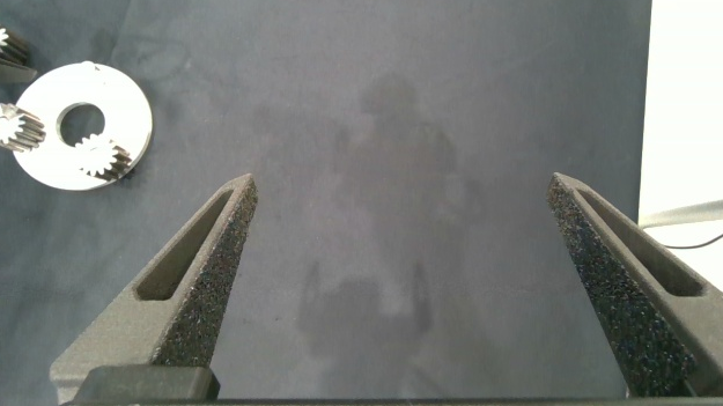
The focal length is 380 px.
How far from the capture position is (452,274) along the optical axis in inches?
15.48

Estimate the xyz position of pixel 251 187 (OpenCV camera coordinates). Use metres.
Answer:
(-0.036, -0.005, 0.122)

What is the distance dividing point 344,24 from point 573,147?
0.972ft

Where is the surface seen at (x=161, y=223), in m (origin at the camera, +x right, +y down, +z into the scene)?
(-0.206, 0.021, 0.387)

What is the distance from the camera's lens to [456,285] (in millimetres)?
392

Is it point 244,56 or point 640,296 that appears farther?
point 244,56

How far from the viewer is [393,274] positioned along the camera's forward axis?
391 mm

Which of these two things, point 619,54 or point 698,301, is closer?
point 698,301

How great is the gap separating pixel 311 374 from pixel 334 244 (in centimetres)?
13.0

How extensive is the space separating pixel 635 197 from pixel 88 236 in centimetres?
58.7

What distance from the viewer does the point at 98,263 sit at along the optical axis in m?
0.379

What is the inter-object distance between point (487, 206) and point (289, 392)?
0.279m

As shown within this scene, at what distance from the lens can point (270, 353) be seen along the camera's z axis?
1.224 feet

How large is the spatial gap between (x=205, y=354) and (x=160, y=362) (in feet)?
0.060

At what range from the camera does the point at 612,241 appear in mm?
92

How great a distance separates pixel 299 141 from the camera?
407mm

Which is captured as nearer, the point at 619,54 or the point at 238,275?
the point at 238,275

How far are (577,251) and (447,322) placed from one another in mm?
299

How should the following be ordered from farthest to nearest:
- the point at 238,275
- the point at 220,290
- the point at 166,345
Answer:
the point at 238,275 > the point at 220,290 > the point at 166,345

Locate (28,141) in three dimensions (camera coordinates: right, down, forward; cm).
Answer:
(-33.3, -6.1, 37.8)

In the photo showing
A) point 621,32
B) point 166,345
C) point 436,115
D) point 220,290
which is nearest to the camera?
point 166,345

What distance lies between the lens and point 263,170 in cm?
40.0

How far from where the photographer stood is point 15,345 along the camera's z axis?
1.195ft
